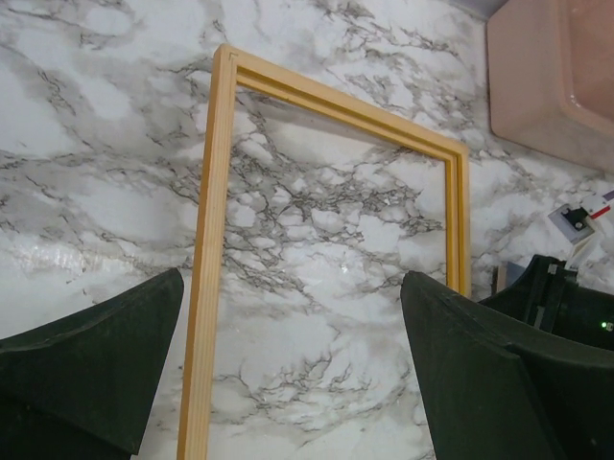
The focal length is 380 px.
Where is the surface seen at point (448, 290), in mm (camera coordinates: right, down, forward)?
(44, 18, 119)

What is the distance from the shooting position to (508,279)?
506mm

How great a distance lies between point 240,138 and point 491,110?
370 millimetres

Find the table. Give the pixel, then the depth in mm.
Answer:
(58, 259), 291 mm

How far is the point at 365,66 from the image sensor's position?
1.465 feet

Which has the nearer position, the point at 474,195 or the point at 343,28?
the point at 343,28

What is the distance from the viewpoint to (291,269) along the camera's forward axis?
375 mm

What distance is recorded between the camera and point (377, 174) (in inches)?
17.15

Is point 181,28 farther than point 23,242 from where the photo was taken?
Yes

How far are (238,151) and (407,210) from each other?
0.690ft

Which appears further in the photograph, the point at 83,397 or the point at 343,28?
the point at 343,28

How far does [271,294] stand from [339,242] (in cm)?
9.3

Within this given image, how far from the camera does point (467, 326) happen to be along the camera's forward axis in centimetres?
9.0

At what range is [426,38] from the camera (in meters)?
0.50

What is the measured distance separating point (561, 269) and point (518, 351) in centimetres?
36.2

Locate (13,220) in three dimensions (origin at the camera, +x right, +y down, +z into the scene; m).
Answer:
(-0.224, -0.010, 0.282)

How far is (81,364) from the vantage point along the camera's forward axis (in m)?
0.08

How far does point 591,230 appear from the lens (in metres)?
0.37
